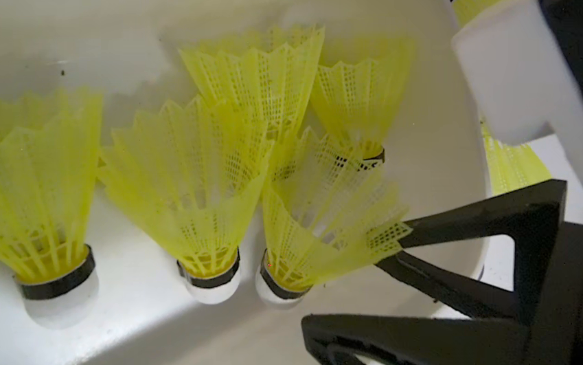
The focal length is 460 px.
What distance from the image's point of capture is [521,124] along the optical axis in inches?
4.28

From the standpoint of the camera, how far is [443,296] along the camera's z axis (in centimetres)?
19.0

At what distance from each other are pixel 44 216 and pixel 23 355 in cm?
6.1

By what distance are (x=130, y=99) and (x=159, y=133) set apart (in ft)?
0.089

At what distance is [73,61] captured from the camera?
0.607ft

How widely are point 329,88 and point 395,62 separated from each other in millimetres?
34

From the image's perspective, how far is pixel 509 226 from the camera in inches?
7.11

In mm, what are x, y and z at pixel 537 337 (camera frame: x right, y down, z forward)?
(64, 38, 127)

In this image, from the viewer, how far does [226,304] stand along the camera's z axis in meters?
0.225

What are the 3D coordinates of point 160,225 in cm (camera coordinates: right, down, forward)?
(-5.1, 1.5, 17.6)

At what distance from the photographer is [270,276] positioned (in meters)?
0.213

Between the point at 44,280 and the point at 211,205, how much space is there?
0.063 m

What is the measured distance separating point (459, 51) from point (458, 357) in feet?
0.254

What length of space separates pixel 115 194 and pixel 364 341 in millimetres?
102

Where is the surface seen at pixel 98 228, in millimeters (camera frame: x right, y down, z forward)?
(-81, 18, 191)

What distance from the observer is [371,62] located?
219 millimetres

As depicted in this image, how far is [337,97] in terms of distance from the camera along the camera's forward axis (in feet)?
0.733

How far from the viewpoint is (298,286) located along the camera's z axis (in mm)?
208
